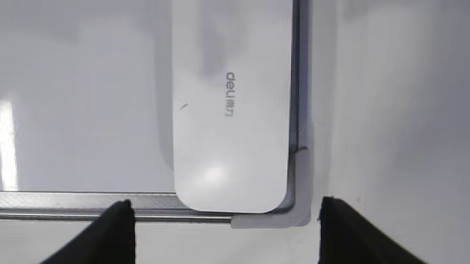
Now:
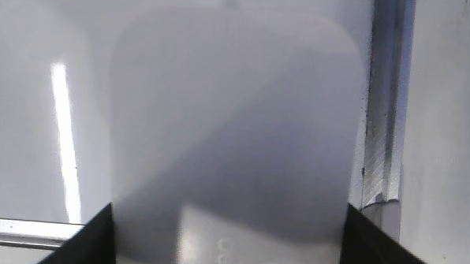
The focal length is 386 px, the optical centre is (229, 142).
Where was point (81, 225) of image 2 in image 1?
[14, 192]
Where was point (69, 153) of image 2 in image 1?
[4, 118]
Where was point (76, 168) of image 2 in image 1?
[10, 133]
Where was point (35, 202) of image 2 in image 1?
out of view
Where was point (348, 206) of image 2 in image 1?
on the gripper
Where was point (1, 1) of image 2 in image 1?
out of view
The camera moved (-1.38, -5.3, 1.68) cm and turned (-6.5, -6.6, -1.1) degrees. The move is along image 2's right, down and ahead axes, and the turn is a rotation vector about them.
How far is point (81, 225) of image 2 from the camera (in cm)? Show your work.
Same point in image 1: (14, 192)
Lens distortion: small
With the camera's turn undone = (14, 192) rotated by (6.5, 6.6, 1.1) degrees = (70, 143)
Parallax in y = 143 - 225 = -82 px
Pixels from centre = 143 - 142 = 1 px
Depth = (focal length × move down - pixels from centre × move ahead) / parallax = (386 × (-5.3) - 1 × 1.68) / (-82) = (-2045.8 - 1.68) / (-82) = -2047.48 / (-82) = 25.0 cm
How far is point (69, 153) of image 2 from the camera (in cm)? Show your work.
Same point in image 1: (4, 118)
Lens distortion: small
With the camera's turn undone = (4, 118) rotated by (6.5, 6.6, 1.1) degrees = (58, 72)
Parallax in y = 72 - 153 = -81 px
Pixels from centre = 72 - 142 = -70 px
Depth = (focal length × move down - pixels from centre × move ahead) / parallax = (386 × (-5.3) - (-70) × 1.68) / (-81) = (-2045.8 - (-117.6)) / (-81) = -1928.2 / (-81) = 23.8 cm
